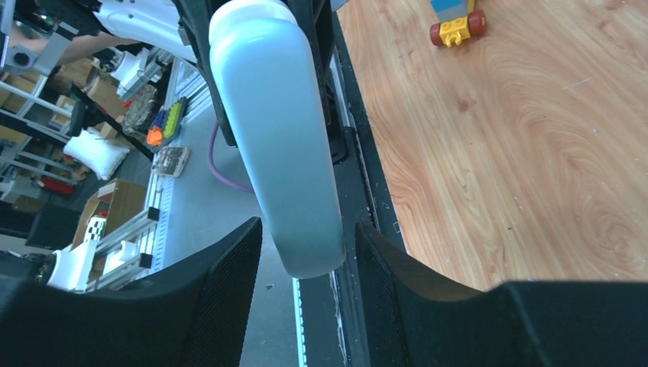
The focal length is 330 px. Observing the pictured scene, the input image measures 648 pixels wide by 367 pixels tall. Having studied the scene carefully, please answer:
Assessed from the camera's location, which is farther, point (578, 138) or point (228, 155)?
point (228, 155)

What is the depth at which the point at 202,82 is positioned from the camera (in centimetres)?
89.2

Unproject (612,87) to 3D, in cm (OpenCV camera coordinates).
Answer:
(26.2, -8.5, 29.3)

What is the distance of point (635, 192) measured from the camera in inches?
10.08

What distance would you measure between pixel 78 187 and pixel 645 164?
4.962 meters

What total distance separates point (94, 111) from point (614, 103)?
10.351 feet

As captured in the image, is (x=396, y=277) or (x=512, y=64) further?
(x=512, y=64)

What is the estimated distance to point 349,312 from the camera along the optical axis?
0.365m

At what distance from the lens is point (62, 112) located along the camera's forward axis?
135.23 inches

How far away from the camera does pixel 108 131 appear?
3.361 m

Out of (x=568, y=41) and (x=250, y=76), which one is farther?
(x=568, y=41)

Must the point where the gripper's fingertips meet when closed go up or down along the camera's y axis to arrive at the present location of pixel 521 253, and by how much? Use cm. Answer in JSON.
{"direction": "down", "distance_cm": 4.4}

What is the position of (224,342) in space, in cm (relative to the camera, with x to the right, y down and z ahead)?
(-2.7, 4.5, 9.2)

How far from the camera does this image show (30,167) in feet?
12.108

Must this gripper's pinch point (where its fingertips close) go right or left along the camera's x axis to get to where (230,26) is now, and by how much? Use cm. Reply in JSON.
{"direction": "left", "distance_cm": 1.8}

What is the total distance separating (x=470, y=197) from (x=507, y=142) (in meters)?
0.067

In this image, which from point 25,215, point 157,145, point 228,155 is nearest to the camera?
point 228,155

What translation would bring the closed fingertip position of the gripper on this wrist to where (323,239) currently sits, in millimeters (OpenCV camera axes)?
(7, 3, -21)

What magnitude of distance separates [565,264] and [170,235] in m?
0.665

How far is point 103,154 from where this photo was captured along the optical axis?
130.72 inches

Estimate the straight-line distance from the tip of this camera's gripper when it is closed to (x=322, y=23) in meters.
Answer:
0.103

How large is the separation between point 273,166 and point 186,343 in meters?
0.055

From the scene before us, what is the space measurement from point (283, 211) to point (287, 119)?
1.39 inches

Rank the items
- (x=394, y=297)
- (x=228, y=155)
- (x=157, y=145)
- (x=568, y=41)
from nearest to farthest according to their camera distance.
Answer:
(x=394, y=297), (x=568, y=41), (x=228, y=155), (x=157, y=145)

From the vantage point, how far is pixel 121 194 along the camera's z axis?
2.118 m

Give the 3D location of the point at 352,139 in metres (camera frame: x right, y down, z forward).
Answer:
(0.044, -0.059, 0.464)

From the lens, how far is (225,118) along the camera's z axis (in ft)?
0.398
